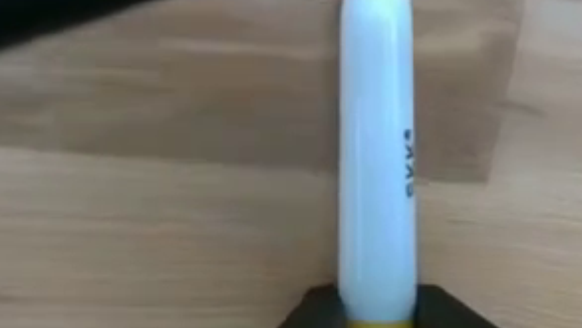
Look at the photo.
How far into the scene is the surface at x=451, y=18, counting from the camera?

about 10.0 cm

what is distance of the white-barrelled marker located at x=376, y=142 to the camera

about 9.7 cm

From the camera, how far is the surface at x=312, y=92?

about 9.9 cm

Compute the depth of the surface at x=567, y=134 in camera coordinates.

about 10.7 cm

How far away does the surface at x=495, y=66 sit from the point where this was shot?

about 10.3 cm

